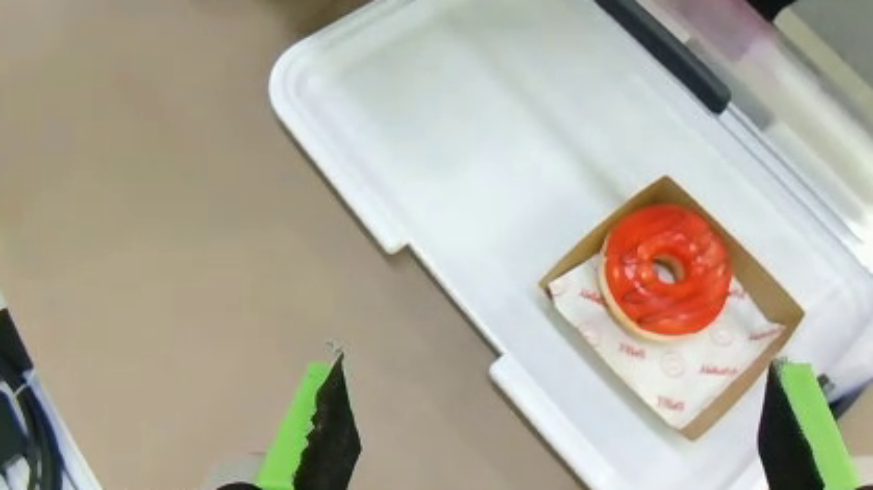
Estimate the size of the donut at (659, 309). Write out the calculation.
Real span ≈ 9.2 cm
Edges: (664, 205), (664, 338)
Apparent span = 338 - 205 = 133 px
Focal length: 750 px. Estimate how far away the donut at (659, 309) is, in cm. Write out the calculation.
Distance from the camera = focal length * real span / apparent span = 750 * 9.2 / 133 = 51.9 cm
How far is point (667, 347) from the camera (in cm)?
49.4
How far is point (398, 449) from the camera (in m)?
0.448
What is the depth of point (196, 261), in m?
0.481
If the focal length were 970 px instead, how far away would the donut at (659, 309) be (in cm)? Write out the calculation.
Distance from the camera = focal length * real span / apparent span = 970 * 9.2 / 133 = 67.1 cm
